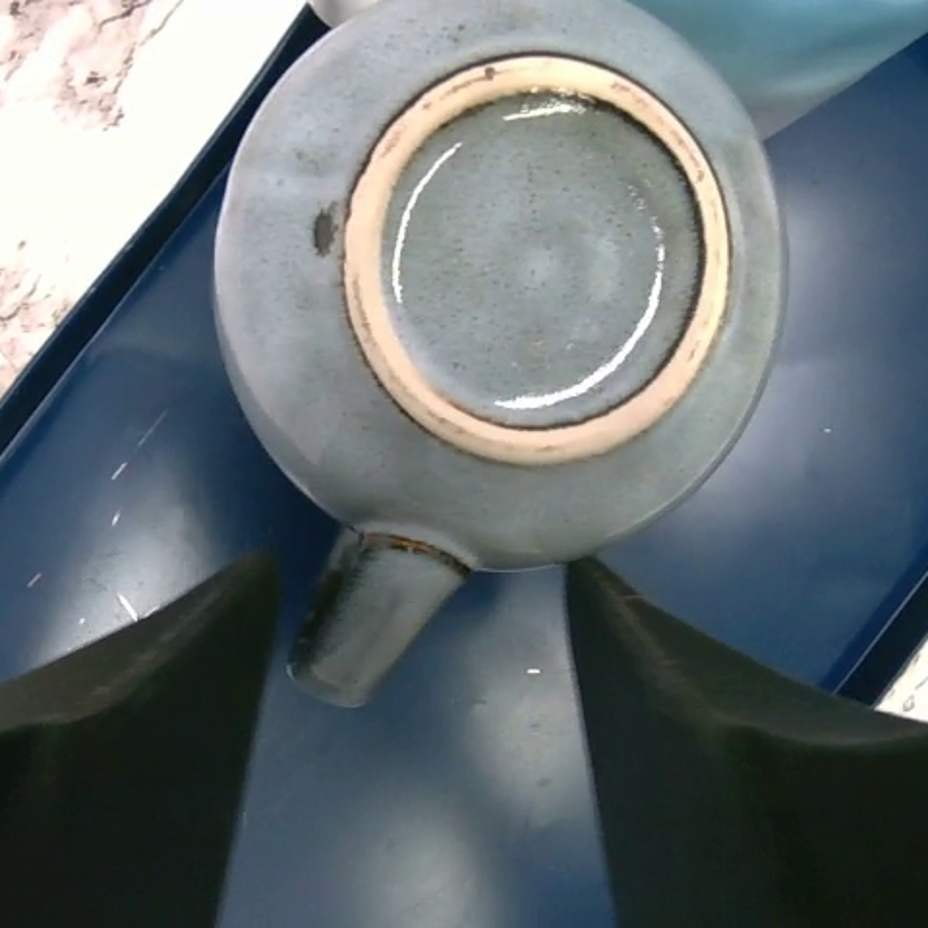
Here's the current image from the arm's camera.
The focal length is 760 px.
Question: The blue tray located at <435, 807>: nearer than 7cm to the end effector's fingertips? True or false?
Answer: False.

Question: Which way must you shift to be aligned with the mug located at <499, 250>: left or right?
Answer: Right.

Question: Compute the distance along the gripper's forward axis from the finger tips to the mug located at <499, 250>. I need it in cm.
Answer: Approximately 0.7cm.

Question: How far do the arm's fingertips sit from the handle located at <383, 584>? I need it in cm.
Answer: Approximately 3.1cm.

